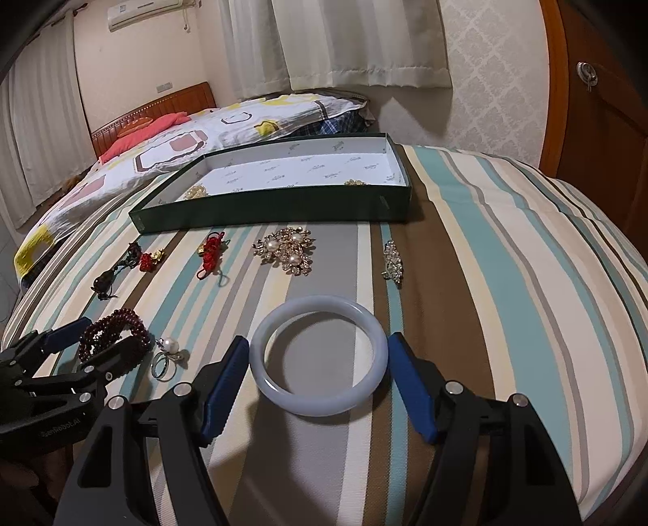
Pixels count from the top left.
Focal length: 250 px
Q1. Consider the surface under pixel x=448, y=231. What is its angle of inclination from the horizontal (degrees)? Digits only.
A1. 0

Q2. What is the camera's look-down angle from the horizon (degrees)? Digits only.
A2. 42

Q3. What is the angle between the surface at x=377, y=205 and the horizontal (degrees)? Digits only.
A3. 88

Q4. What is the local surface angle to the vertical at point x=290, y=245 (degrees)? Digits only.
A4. 72

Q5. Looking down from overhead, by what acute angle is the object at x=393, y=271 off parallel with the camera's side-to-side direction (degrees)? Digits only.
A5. 80

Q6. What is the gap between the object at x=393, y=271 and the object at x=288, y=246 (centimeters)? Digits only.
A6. 5.2

